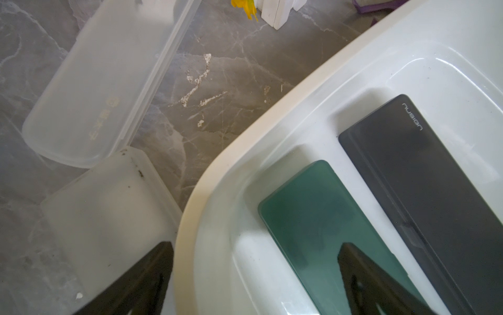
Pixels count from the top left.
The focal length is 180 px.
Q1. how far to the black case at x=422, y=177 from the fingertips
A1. approx 6.3 inches

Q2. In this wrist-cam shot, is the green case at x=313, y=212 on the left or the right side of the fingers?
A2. Pretty sure it's right.

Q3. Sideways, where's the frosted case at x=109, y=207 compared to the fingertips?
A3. Roughly 4.1 inches left for the frosted case at x=109, y=207.

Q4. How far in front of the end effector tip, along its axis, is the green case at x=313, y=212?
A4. Roughly 1.7 inches ahead of the tips.

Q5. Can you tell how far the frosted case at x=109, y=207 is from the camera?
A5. Roughly 5.0 inches.

